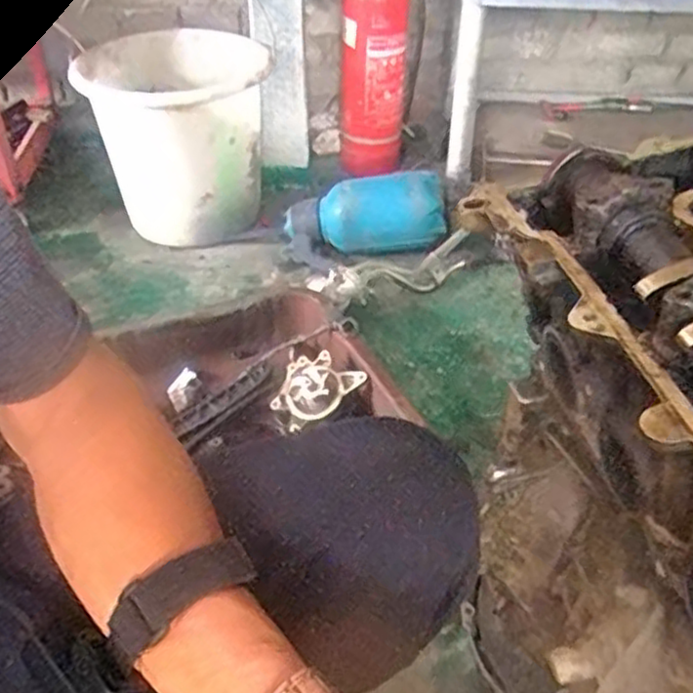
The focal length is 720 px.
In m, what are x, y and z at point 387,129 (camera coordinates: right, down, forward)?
(0.085, -0.447, 1.488)

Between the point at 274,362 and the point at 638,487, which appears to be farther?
the point at 274,362

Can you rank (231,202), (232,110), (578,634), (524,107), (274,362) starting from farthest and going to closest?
(524,107), (231,202), (232,110), (274,362), (578,634)

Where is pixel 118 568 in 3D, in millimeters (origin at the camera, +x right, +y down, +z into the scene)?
(-101, 99, 321)

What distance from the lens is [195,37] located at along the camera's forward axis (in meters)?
1.314

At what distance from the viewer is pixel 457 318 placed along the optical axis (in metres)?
1.180

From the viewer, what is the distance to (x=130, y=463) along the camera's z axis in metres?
0.346

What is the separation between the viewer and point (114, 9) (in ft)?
4.605

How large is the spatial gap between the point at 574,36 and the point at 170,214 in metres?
0.956

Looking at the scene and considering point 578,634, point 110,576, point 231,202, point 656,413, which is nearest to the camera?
point 656,413

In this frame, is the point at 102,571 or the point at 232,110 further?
the point at 232,110

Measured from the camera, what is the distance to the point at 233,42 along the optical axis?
131.2 cm

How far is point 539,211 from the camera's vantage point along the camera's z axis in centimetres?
42.2

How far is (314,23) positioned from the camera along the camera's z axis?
143.5 centimetres

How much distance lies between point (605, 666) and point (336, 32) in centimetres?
127.7

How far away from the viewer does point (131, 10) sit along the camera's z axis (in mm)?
1404

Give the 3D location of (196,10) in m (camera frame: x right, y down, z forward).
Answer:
(-0.301, -0.675, 1.453)

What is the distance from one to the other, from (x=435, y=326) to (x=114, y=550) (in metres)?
0.884

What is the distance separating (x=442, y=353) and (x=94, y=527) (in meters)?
0.828

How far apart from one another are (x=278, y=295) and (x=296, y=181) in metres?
0.485

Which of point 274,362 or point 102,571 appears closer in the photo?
point 102,571

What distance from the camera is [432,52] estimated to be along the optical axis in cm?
138.0

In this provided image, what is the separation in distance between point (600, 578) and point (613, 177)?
27.8cm
